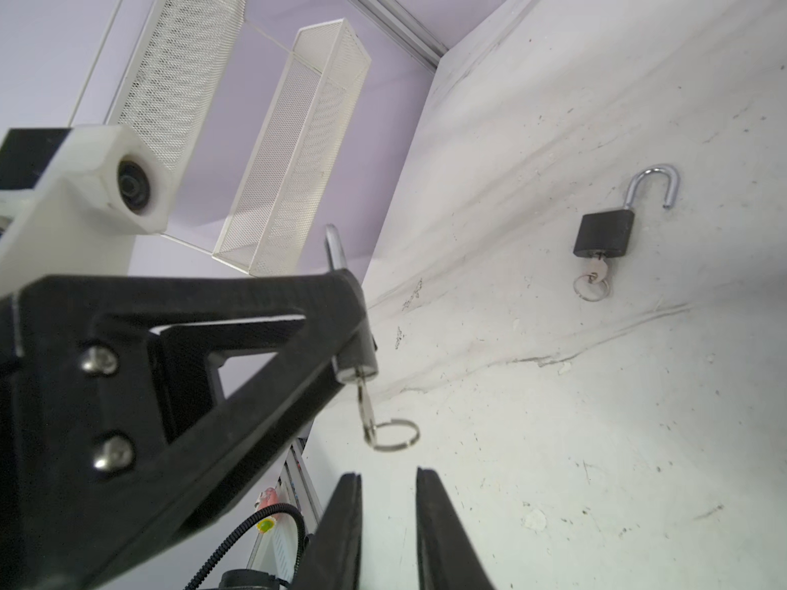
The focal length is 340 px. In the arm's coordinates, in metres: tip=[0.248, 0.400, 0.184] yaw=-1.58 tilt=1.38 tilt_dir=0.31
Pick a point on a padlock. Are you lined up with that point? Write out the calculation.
Padlock: pixel (604, 228)
Where the gripper would land if lowered vertically: (381, 488)
Gap right in the image ≈ 0.048 m
Gap up in the image ≈ 0.158 m
Image right, in the arm's axes = (cos(yaw), sin(yaw)) = (cos(-1.58), sin(-1.58)) = (-0.009, -1.000)
Image up, in the arm's axes = (-sin(yaw), cos(yaw)) = (1.000, -0.009)
Move = gap right × image right + gap up × image up = 0.048 × (-0.009, -1.000) + 0.158 × (1.000, -0.009) = (0.158, -0.049) m
Goal = tip + move = (0.248, 0.400) + (0.158, -0.049) = (0.406, 0.351) m
Length of the move = √(0.158² + (-0.049)²) = 0.165 m
Lined up (within 0.02 m)? 0.165 ≥ 0.02, so no
